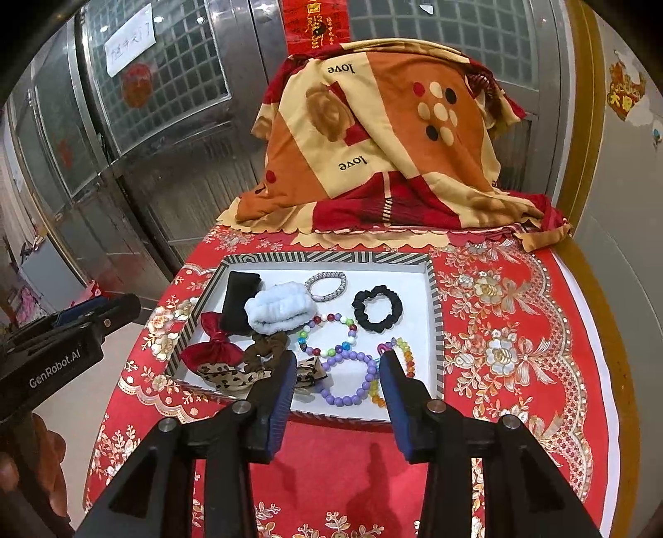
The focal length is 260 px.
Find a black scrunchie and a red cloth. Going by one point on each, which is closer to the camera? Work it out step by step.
Black scrunchie: at (381, 290), depth ≈ 33.9 cm
Red cloth: at (219, 350), depth ≈ 30.2 cm
Compare the depths: 30.2 < 33.9
Answer: red cloth
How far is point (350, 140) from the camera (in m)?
0.461
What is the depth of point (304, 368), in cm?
25.2
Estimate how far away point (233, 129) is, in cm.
60.4
